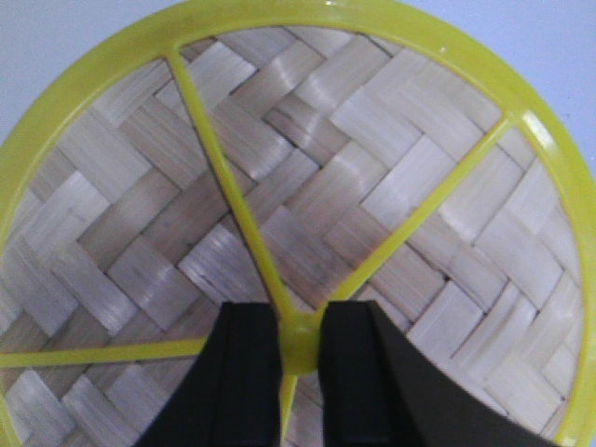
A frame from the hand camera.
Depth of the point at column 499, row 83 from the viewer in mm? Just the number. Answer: 161
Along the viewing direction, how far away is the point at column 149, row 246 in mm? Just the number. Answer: 139
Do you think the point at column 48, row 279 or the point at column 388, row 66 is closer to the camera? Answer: point at column 48, row 279
